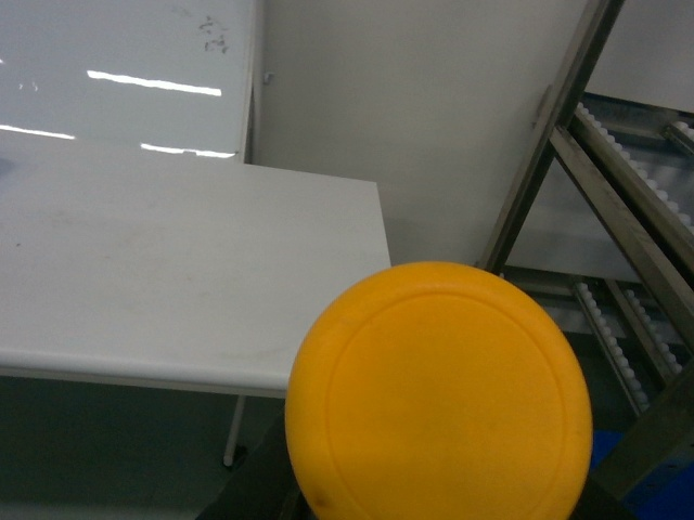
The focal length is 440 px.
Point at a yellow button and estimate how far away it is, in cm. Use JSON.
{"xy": [437, 395], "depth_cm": 6.4}
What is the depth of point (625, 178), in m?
0.80
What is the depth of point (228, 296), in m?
0.51
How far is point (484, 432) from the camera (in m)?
0.06
